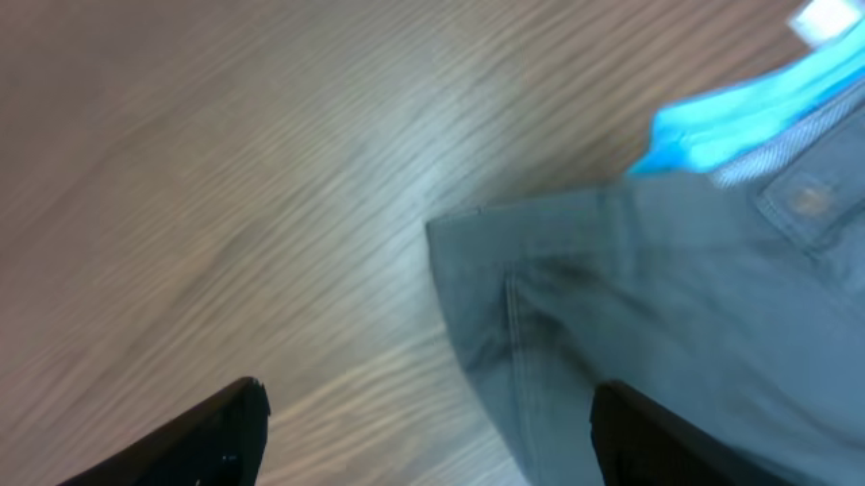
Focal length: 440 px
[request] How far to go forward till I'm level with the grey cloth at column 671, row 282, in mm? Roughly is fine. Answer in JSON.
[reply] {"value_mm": 156}
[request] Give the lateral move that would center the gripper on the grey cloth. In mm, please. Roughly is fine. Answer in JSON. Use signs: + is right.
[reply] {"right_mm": 144}
